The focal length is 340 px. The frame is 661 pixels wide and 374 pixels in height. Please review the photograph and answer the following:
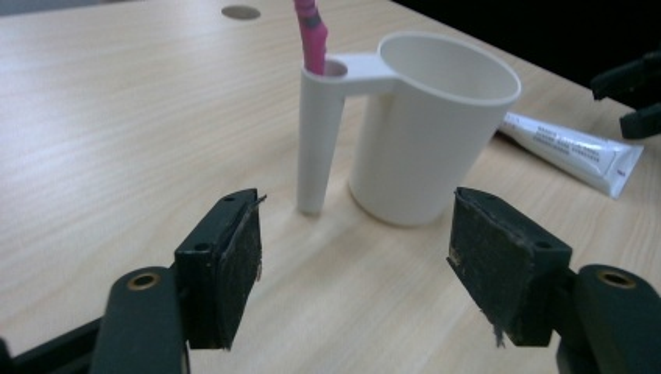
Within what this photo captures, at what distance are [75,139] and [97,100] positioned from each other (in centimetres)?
4.9

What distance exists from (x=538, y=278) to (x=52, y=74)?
37.0cm

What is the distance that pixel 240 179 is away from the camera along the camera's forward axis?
0.23m

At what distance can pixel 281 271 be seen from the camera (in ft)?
0.62

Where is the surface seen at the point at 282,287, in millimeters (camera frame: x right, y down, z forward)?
(-26, 54, 181)

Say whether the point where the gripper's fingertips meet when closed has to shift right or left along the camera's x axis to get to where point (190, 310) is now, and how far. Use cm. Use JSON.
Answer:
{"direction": "left", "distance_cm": 3.9}

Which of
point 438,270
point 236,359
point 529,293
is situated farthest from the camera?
point 438,270

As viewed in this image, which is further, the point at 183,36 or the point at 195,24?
the point at 195,24

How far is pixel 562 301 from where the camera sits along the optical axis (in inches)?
2.64

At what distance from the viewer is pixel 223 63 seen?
33.9 cm

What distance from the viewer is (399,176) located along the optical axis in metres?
0.19

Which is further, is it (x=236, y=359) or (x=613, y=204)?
(x=613, y=204)

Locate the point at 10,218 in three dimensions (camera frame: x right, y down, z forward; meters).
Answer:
(-0.177, 0.018, 0.186)

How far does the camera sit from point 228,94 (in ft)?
0.99

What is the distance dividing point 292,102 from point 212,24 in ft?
0.60

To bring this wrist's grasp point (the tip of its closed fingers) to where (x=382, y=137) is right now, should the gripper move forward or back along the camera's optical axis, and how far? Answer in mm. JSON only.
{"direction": "forward", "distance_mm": 71}

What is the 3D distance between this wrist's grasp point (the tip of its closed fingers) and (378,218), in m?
0.11

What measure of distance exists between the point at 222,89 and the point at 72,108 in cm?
11.4

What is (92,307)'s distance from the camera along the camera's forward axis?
0.16 meters

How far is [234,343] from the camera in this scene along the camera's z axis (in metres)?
0.16

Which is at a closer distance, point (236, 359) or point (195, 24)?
point (236, 359)

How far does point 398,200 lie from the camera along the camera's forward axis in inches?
8.07

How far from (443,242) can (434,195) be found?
0.04m

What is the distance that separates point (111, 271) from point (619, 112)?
51.7 cm

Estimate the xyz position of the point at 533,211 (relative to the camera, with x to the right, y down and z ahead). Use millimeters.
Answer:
(152, 18, 252)

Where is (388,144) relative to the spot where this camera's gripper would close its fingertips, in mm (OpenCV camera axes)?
(22, -31, 69)

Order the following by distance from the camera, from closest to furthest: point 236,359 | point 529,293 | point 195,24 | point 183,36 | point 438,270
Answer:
point 529,293 → point 236,359 → point 438,270 → point 183,36 → point 195,24
